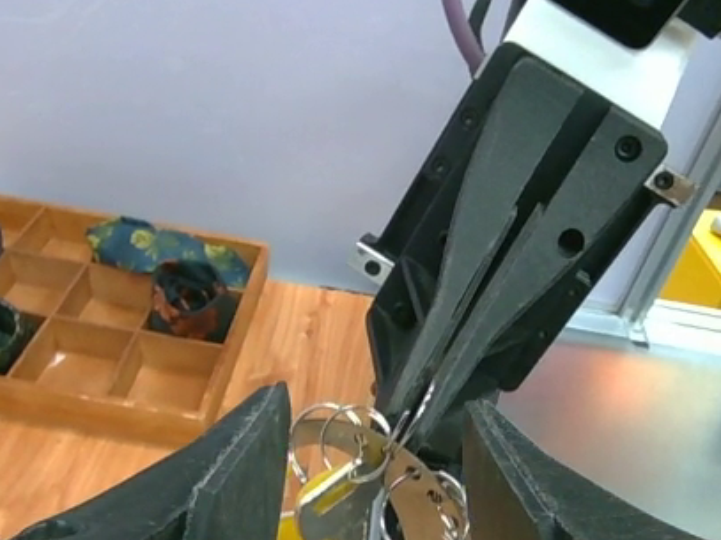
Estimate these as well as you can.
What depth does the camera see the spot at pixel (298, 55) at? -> 0.73 m
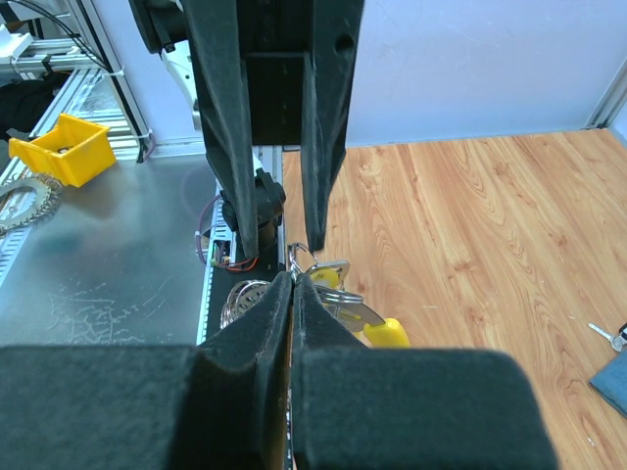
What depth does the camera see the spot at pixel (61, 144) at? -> 0.83 m
